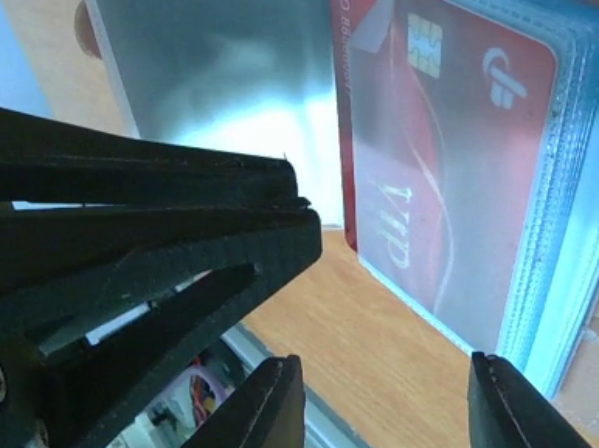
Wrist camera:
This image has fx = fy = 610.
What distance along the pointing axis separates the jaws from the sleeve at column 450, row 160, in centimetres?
4.0

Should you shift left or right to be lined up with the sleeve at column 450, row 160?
right

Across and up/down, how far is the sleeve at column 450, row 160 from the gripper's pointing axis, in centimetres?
right: 1.3 / up: 2.1

